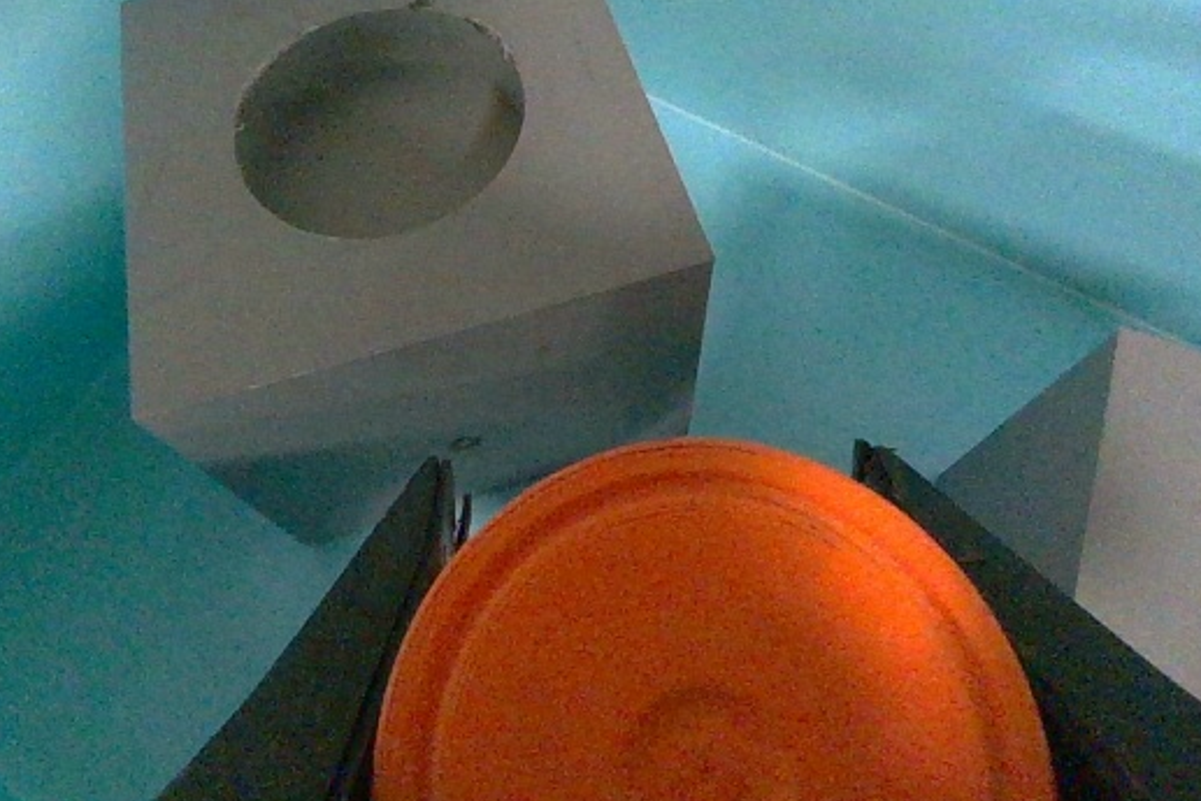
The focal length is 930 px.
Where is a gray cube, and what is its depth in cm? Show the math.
Position in the image: (416, 237)
Endpoints: (127, 293), (669, 158)
Span in pixels = sqrt((669 - 127)**2 + (293 - 158)**2) = 559 px
Actual span ~ 9.0 cm
Distance from the camera = focal length * actual span / span in pixels = 930 * 9.0 / 559 = 15.0 cm
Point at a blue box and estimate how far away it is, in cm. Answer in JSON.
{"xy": [960, 63], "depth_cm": 19.8}
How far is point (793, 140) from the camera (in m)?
0.247
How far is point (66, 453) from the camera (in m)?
0.219
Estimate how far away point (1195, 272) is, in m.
0.202
